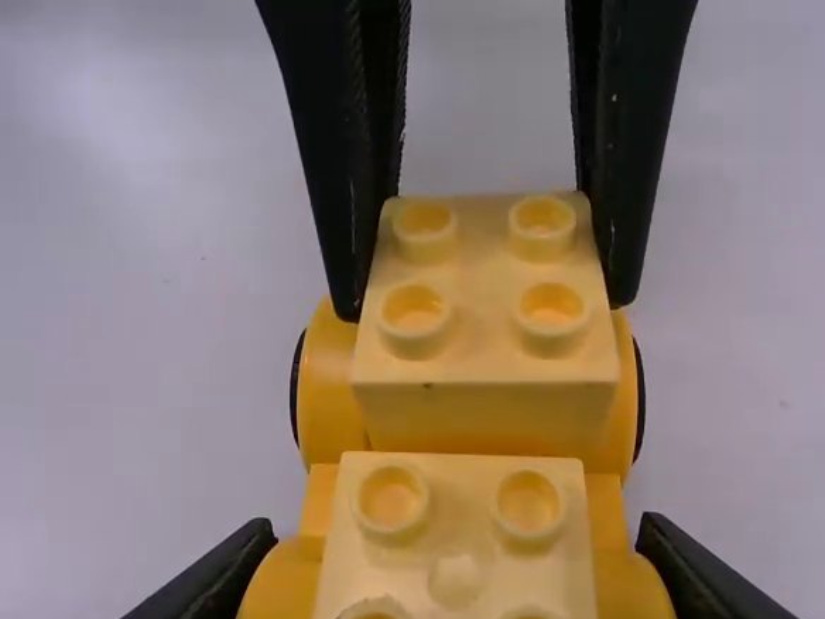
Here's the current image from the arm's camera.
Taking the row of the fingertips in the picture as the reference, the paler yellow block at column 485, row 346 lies above it.
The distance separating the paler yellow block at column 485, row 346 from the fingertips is 0.043m.
